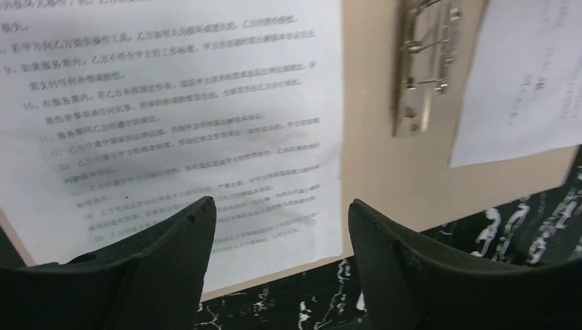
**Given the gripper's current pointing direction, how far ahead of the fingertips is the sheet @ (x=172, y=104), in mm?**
55 mm along the approach axis.

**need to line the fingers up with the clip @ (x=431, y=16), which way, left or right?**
My answer: right.

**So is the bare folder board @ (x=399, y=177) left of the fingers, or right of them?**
For the bare folder board @ (x=399, y=177), it's right.

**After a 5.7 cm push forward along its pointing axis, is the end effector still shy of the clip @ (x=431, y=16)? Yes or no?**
yes

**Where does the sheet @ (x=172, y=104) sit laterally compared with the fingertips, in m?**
0.063 m left, more or less.

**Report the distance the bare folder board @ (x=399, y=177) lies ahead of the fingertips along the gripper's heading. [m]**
0.070 m or so.

